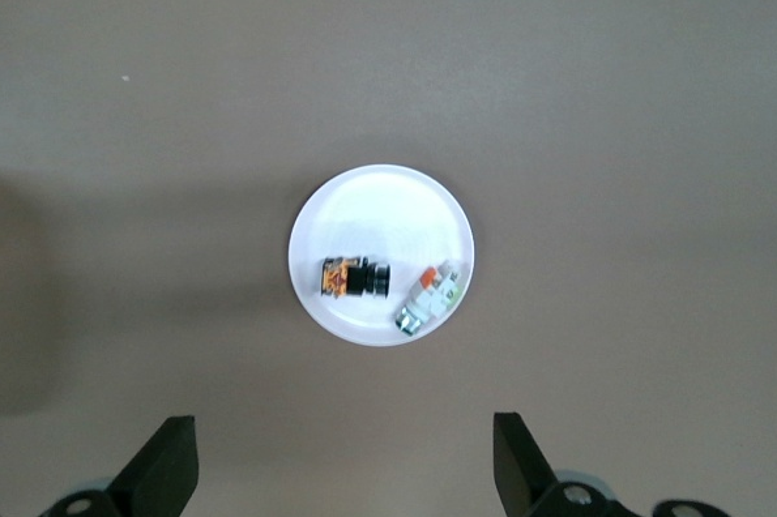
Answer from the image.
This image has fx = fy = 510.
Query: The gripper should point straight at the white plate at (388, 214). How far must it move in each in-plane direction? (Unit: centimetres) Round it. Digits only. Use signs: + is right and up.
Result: [2, 4]
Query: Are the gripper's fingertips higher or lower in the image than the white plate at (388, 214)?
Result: lower
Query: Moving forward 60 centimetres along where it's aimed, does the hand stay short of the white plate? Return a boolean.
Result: false
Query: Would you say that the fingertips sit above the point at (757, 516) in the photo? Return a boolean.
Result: true
